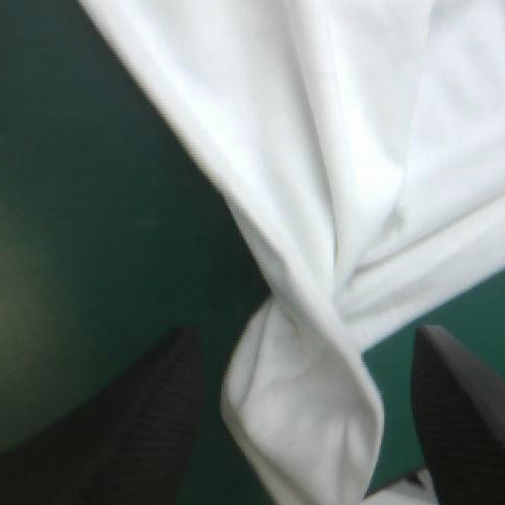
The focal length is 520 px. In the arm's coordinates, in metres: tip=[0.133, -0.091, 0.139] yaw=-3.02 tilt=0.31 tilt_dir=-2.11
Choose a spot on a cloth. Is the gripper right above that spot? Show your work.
Cloth: pixel (398, 149)
Spot straight below the gripper: (278, 302)
Offset right in the image ≈ 0.044 m
Offset up in the image ≈ 0.050 m
Image right, in the arm's axes = (cos(yaw), sin(yaw)) = (cos(-3.02), sin(-3.02)) = (-0.993, -0.121)
Image up, in the arm's axes = (-sin(yaw), cos(yaw)) = (0.121, -0.993)
Move = offset right · image right + offset up · image up = 0.044 · (-0.993, -0.121) + 0.050 · (0.121, -0.993) = (-0.038, -0.055) m
New position = tip + move = (0.133, -0.091) + (-0.038, -0.055) = (0.095, -0.146) m
Length of the move = √((-0.038)² + (-0.055)²) = 0.067 m
Lined up (within 0.02 m)? 0.067 ≥ 0.02, so no
